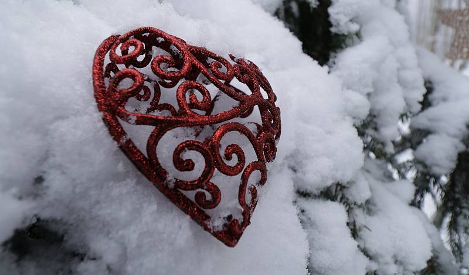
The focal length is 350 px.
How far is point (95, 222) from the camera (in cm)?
13.8
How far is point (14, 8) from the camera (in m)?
0.15
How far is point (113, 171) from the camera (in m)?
0.14
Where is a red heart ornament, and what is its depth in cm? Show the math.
Pixel: (191, 114)
Edges: (119, 35), (254, 208)
Apparent size = sqrt((254 - 119)^2 + (208 - 35)^2) = 219 px
Physical size: about 9.5 cm
Distance from the camera = focal length * physical size / apparent size = 350 * 9.5 / 219 = 15.2 cm
